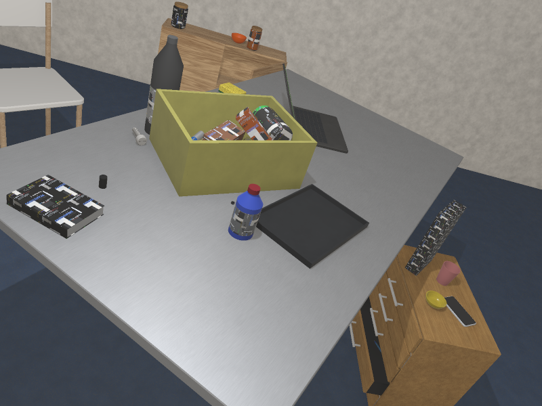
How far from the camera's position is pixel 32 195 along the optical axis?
103.9cm

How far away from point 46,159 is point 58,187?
16.5 cm

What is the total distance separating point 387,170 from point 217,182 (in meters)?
0.748

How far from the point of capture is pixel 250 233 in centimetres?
115.7

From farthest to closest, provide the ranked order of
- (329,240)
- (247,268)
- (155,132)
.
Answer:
(155,132) → (329,240) → (247,268)

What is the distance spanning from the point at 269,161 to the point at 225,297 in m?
0.461

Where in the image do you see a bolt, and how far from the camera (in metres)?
[139,137], 1.367 metres

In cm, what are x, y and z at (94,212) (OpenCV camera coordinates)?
(-40.9, 2.1, 105.2)

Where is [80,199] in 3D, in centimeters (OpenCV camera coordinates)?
(-45.0, -0.7, 107.2)

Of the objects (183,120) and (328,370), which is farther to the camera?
(328,370)

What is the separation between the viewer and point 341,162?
1.666m

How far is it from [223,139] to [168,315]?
0.528 meters

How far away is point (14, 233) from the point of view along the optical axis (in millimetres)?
979

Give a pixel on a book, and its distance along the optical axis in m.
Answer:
(55,206), 1.033 m

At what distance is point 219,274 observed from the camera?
1.043 meters

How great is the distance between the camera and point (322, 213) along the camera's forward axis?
4.456 ft

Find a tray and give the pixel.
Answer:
(309,224)

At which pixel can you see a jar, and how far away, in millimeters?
(273, 124), 1394 millimeters

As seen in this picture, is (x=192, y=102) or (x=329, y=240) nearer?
(x=329, y=240)

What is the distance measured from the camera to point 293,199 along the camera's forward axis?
137.3 cm

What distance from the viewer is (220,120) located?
1.492m
